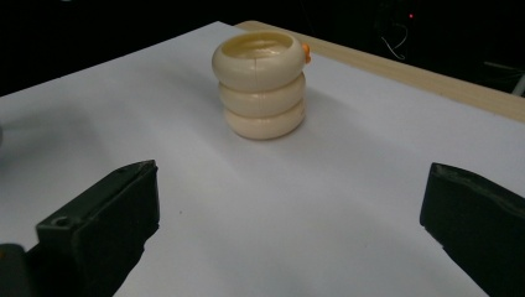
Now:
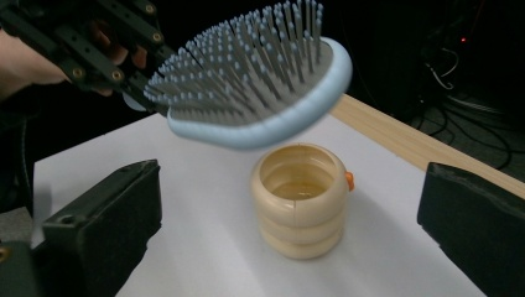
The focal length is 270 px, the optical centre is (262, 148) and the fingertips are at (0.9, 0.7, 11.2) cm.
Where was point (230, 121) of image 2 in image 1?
out of view
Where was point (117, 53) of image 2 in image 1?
out of view
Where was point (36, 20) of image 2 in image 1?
out of view
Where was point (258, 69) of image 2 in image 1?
out of view
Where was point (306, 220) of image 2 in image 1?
[267, 81]
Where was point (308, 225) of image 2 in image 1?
[270, 89]
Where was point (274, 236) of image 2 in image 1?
[239, 116]
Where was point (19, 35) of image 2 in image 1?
out of view
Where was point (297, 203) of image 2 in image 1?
[257, 62]
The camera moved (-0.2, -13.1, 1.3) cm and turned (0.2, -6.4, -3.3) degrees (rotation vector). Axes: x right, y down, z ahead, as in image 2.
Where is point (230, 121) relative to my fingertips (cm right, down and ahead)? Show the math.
In image 1: out of view, so can't triangulate
Depth by eye ~ 11.6 cm
Right of the camera = (x - centre x) * depth / focal length = (230 - 262) * 11.6 / 270 = -1.4 cm
Down from the camera = (y - centre y) * depth / focal length = (121 - 148) * 11.6 / 270 = -1.2 cm
Offset = (right, down, depth) - fingertips = (-1.4, -1.2, 11.6) - (0.9, 0.7, 11.2) = (-2.3, -1.9, 0.4) cm
Between the fingers? maybe
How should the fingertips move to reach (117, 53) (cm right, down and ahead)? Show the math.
In image 1: out of view, so can't triangulate
Depth by eye ~ 23.1 cm
Right of the camera = (x - centre x) * depth / focal length = (117 - 262) * 23.1 / 270 = -12.4 cm
Down from the camera = (y - centre y) * depth / focal length = (53 - 148) * 23.1 / 270 = -8.1 cm
Offset = (right, down, depth) - fingertips = (-12.4, -8.1, 23.1) - (0.9, 0.7, 11.2) = (-13.3, -8.8, 11.9) cm
Between the fingers? no
